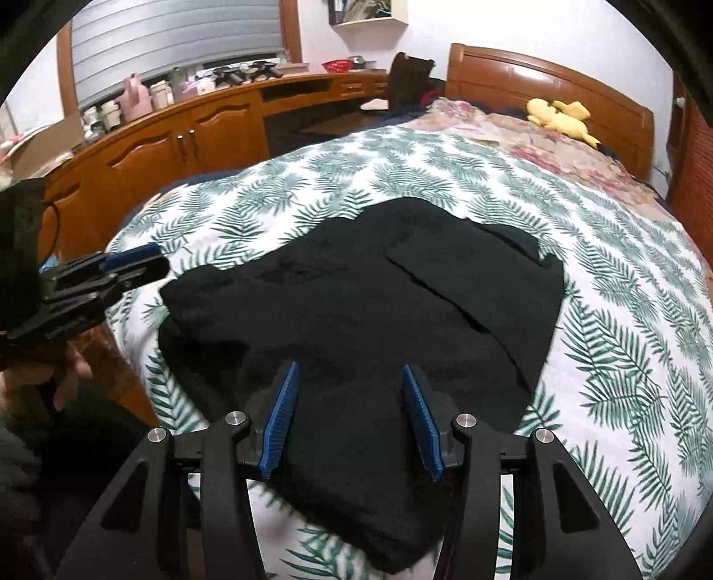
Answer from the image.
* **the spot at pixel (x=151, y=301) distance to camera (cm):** 26.0
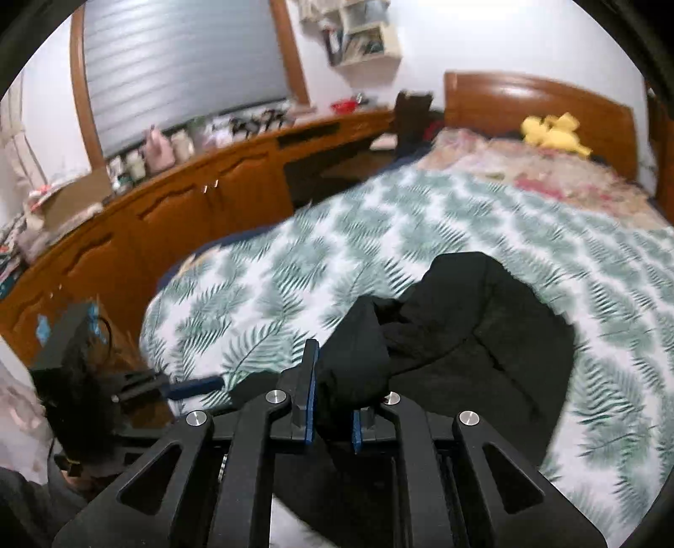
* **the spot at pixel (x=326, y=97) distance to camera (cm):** 174.7
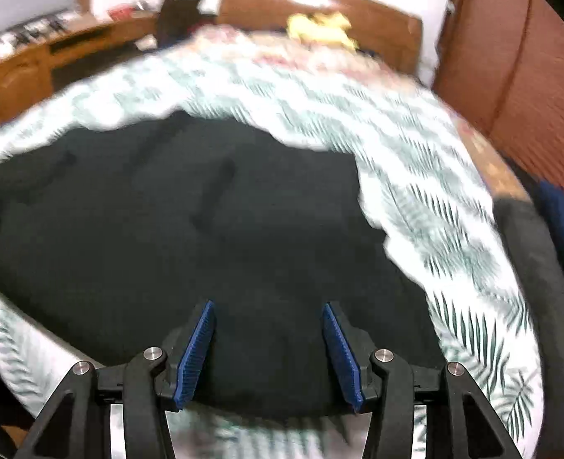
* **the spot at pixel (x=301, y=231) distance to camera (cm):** 16.9
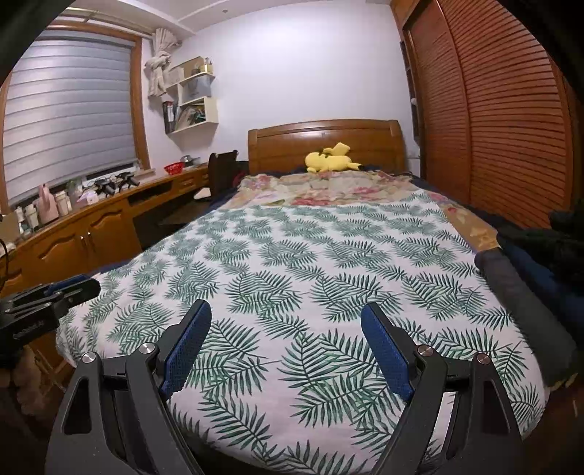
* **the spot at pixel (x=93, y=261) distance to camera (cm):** 92.6
